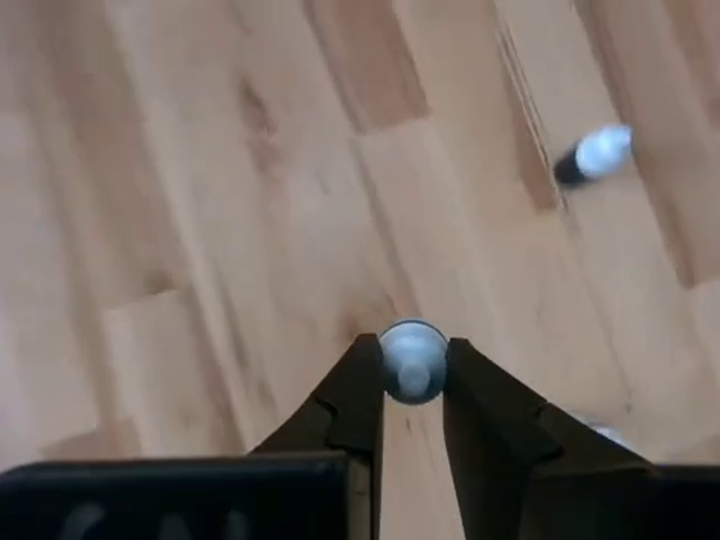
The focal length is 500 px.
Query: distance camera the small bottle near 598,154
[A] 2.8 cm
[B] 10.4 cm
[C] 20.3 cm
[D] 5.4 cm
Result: C
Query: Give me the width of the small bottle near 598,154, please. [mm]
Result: 18 mm
